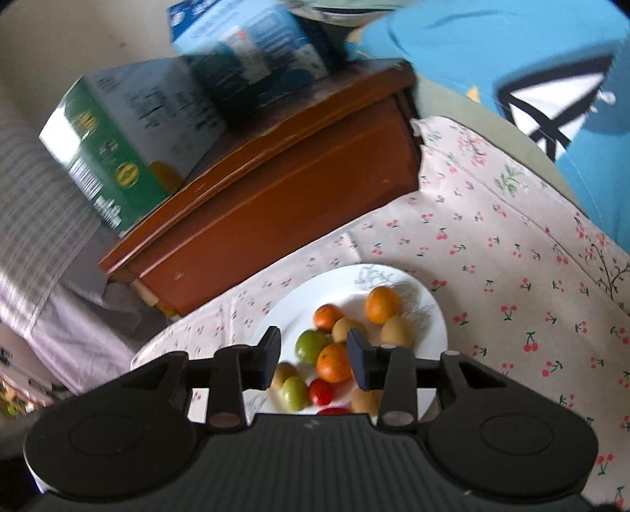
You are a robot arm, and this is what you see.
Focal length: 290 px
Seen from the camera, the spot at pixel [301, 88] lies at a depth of 42.5 centimetres.
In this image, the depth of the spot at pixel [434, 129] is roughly 27.3 centimetres.
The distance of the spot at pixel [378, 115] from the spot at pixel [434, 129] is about 6.9 centimetres.
